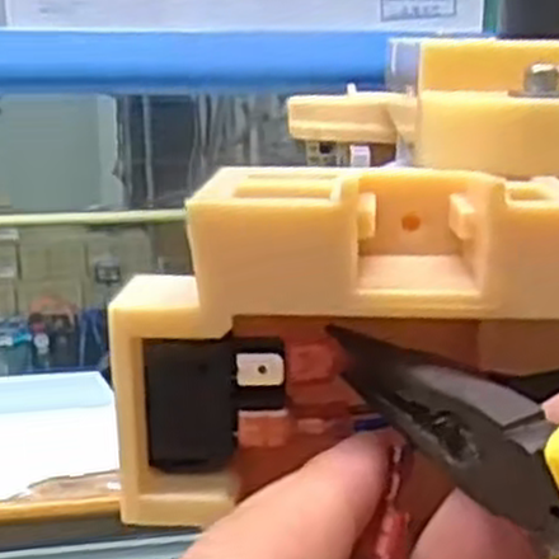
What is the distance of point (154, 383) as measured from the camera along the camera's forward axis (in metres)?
0.195

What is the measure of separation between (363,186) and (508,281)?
3.8 centimetres

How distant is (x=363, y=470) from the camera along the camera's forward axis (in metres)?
0.182

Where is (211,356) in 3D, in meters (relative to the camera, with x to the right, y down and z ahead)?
(-0.013, 0.015, 0.193)

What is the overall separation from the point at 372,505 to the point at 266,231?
2.10 inches

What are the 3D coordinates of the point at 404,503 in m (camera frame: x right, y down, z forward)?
(0.024, 0.043, 0.190)

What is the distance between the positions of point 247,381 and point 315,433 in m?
0.017

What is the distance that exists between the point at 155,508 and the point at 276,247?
2.20 inches

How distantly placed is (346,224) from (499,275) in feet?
0.093

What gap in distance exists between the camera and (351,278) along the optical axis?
0.179 metres

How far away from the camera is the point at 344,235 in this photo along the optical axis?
17.8 cm

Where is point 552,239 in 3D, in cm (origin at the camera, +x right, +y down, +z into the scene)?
(4.7, -0.7, 17.3)

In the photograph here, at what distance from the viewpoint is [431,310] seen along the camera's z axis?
17.9 cm

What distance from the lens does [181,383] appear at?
19.5 cm

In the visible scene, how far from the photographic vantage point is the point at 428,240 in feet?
0.661

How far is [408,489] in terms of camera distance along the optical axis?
191 mm

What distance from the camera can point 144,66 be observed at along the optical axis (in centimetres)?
68.4
